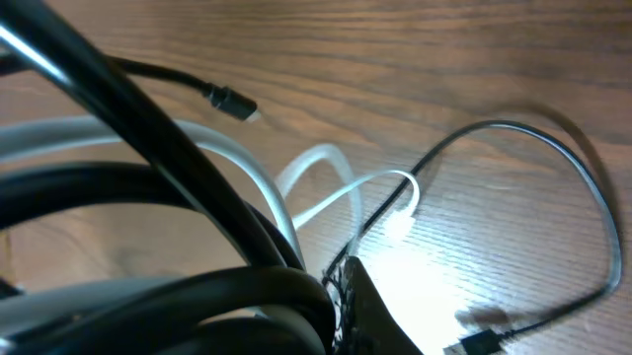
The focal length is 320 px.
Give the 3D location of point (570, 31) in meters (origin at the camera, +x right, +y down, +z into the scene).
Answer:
(0.131, -0.074, 0.162)

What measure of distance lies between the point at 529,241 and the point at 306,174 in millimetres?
157

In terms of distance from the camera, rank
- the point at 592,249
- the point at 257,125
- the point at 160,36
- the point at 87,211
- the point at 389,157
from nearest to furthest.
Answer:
the point at 592,249 → the point at 389,157 → the point at 257,125 → the point at 160,36 → the point at 87,211

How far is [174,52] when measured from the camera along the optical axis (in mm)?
332

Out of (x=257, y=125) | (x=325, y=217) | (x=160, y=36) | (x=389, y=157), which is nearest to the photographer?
(x=389, y=157)

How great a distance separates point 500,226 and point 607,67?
0.096 m

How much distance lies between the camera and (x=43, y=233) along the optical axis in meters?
0.614

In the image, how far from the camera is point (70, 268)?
56.3 centimetres

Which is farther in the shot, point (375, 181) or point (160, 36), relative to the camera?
point (160, 36)

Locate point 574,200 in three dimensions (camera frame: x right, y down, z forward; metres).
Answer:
(0.140, 0.013, 0.170)

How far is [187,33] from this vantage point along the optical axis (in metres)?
0.318

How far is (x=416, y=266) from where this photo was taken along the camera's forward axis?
0.727ft

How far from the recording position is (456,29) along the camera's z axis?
7.45 inches

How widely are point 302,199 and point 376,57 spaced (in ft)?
0.404

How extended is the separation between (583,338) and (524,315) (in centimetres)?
2.7

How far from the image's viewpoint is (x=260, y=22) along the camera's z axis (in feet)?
0.877

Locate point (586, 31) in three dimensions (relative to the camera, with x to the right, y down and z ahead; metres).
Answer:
(0.136, -0.073, 0.159)

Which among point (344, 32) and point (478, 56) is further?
point (344, 32)

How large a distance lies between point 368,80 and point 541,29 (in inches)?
3.92

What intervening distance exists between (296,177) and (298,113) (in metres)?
0.053

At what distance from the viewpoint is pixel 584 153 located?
0.165 metres

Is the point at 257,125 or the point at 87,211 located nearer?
the point at 257,125

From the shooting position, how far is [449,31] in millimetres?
191
